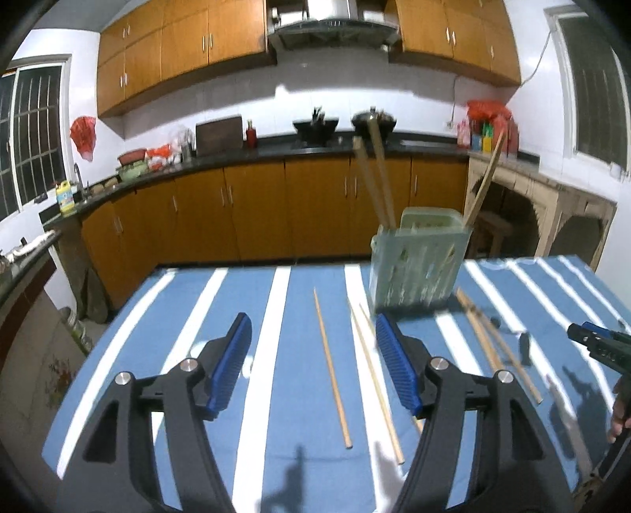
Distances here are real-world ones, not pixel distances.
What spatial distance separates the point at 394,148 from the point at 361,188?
1.082 ft

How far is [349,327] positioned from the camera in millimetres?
329

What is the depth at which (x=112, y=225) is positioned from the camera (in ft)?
3.758

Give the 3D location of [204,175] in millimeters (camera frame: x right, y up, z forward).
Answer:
(-684, 505, 1331)

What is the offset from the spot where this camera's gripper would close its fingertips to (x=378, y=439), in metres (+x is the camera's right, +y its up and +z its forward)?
(0.064, -0.146, 0.054)

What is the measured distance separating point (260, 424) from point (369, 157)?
1360 mm

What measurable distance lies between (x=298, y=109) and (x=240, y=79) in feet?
1.836

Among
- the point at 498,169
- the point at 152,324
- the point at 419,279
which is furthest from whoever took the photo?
the point at 498,169

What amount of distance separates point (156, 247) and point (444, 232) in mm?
1928

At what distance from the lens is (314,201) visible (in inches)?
56.18

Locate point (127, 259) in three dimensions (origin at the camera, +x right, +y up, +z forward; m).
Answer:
(-1.289, -0.017, 1.306)

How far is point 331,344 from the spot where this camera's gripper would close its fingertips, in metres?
0.193

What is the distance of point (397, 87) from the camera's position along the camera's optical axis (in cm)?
148.7

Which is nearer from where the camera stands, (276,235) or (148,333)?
(148,333)

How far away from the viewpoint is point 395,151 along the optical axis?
1.254 metres

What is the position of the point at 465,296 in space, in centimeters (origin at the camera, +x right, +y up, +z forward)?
(26.1, -6.8, 35.7)

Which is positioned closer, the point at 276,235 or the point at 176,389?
the point at 176,389

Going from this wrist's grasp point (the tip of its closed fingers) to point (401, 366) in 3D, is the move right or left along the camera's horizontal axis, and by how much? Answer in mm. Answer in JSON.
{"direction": "right", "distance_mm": 34}

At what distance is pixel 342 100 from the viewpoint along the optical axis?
156.7 cm

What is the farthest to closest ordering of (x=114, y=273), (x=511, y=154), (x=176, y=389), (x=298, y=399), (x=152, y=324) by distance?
(x=511, y=154)
(x=114, y=273)
(x=152, y=324)
(x=298, y=399)
(x=176, y=389)

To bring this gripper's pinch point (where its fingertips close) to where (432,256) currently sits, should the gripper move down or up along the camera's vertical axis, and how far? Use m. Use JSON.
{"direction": "up", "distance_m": 0.036}

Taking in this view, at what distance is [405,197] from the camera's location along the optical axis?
139.3 centimetres

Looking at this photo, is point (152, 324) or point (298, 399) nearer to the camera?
point (298, 399)

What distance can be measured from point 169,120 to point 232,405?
2283 mm

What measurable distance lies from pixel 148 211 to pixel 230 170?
0.738 metres

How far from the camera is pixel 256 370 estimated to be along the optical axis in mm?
270

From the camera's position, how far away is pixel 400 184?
1.352m
